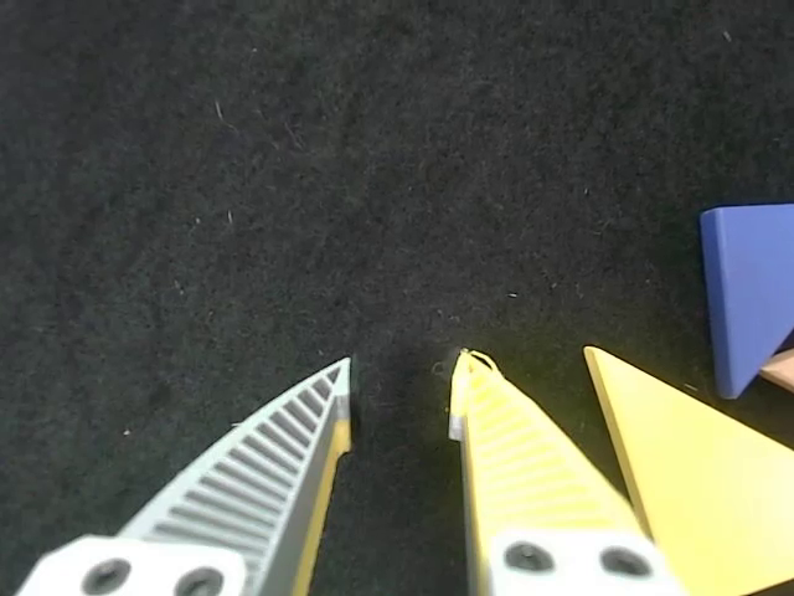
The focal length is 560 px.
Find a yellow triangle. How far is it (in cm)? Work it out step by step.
Position in the image: (695, 472)
Endpoints: (627, 484), (768, 438)
Size in pixels = sqrt((768 - 627)^2 + (484 - 438)^2) = 148 px
True size ≈ 3.7 cm
Depth = focal length * true size / size in pixels = 560 * 3.7 / 148 = 14.0 cm
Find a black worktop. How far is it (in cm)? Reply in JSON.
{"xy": [249, 186], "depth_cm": 14.4}
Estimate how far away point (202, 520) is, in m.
0.083
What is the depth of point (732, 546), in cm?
13.5
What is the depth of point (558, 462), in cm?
9.7
